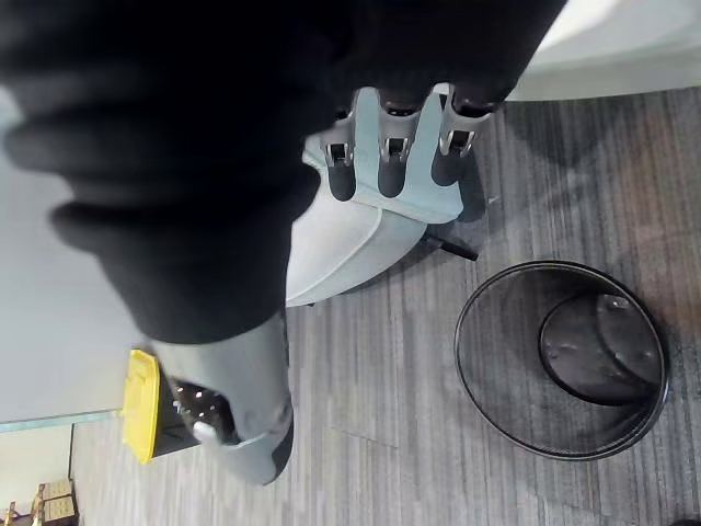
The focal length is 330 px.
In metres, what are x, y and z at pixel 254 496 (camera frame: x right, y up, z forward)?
(-0.330, -0.846, 1.266)

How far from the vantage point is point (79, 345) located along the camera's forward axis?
4.143ft

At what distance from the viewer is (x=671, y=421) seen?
458 mm

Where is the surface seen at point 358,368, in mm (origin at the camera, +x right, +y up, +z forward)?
(50, -265, 941)

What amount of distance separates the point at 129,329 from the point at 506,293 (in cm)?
141.5

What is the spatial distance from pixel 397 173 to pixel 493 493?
0.695 meters

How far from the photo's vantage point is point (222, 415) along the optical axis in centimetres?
7.2

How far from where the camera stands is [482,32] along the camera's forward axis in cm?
6.8

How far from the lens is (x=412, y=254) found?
0.849 meters

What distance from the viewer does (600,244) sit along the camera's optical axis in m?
0.553

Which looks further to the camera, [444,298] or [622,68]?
[444,298]

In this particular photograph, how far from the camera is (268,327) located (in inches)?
2.69

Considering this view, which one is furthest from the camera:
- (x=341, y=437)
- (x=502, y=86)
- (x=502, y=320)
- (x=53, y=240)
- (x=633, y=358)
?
(x=53, y=240)

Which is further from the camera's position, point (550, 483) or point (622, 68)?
point (550, 483)

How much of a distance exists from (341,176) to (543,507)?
688mm

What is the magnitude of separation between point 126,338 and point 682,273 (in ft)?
5.434

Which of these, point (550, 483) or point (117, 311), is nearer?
point (550, 483)

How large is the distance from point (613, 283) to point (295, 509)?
1.084 m

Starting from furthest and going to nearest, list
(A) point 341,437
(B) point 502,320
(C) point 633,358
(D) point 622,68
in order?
(A) point 341,437 → (B) point 502,320 → (C) point 633,358 → (D) point 622,68

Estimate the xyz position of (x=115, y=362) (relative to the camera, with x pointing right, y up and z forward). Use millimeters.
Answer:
(-898, -347, 1323)

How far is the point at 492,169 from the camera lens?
713 mm

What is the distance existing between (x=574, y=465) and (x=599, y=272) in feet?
1.043

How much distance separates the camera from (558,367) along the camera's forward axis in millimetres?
577
